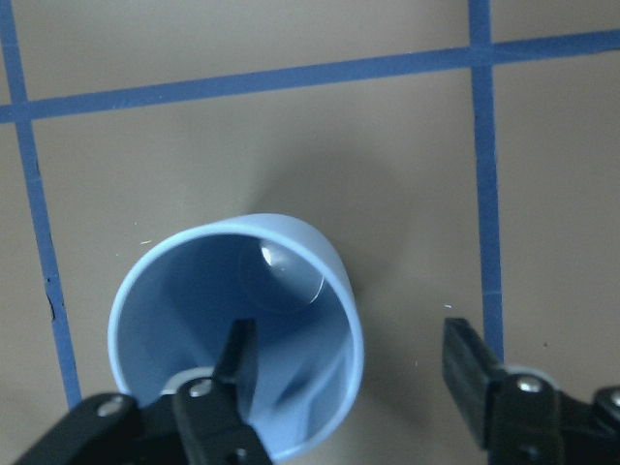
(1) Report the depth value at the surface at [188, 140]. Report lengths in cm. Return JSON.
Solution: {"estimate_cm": 23}
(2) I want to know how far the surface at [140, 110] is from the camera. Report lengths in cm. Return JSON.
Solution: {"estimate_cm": 23}
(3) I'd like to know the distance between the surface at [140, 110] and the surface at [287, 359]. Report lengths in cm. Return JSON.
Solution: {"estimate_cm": 15}
